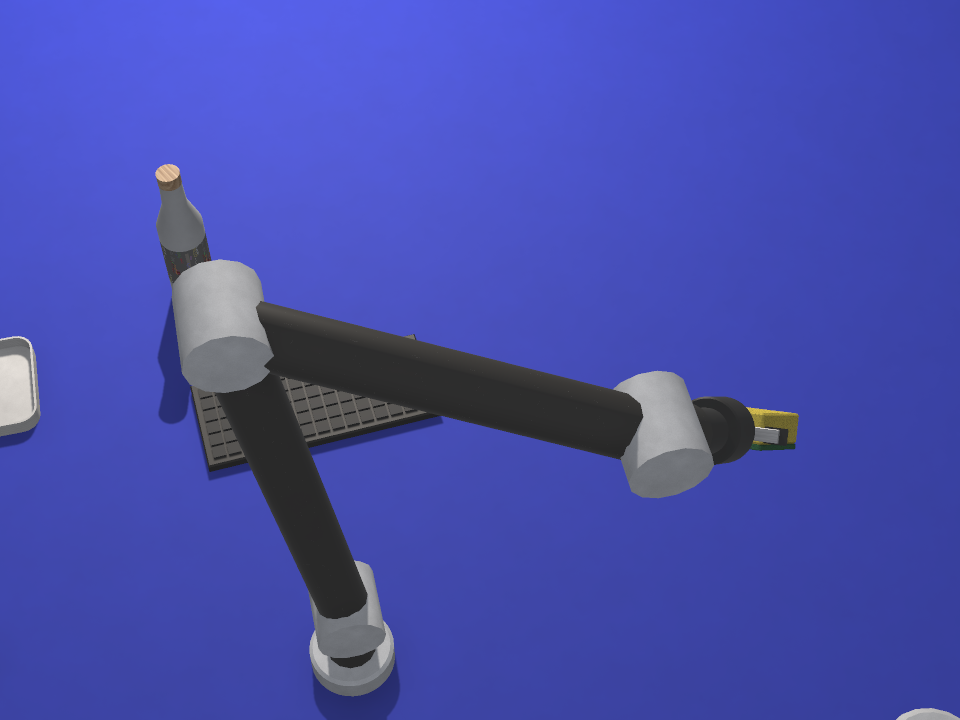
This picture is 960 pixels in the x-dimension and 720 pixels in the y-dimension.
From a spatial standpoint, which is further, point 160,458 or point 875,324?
point 875,324

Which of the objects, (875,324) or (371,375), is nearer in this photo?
(371,375)

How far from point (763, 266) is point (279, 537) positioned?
768mm

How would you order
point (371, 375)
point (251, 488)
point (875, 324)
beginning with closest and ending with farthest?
point (371, 375) < point (251, 488) < point (875, 324)

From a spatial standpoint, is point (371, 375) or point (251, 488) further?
point (251, 488)

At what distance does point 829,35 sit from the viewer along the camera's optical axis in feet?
7.832

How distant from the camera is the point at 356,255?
6.945 ft

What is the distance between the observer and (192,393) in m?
1.961

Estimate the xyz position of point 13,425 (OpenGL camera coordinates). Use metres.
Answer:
(-0.590, -0.083, -1.925)

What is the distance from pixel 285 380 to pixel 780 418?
0.703 metres

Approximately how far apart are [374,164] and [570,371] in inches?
18.20

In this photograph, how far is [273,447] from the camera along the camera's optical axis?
1331 mm

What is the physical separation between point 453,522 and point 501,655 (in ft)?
0.610

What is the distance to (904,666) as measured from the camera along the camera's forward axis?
1.750m

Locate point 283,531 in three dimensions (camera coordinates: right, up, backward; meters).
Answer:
(-0.189, -0.165, -1.468)

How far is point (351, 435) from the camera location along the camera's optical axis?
193.1cm

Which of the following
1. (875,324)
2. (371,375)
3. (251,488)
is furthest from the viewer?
(875,324)

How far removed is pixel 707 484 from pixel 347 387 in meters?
0.786

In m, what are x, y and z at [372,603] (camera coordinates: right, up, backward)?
(-0.116, -0.262, -1.635)

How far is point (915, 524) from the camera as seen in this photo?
6.109 feet

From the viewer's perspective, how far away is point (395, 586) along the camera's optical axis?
1.811m

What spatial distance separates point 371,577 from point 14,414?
0.585 meters

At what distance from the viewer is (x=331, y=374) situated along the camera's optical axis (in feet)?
3.996
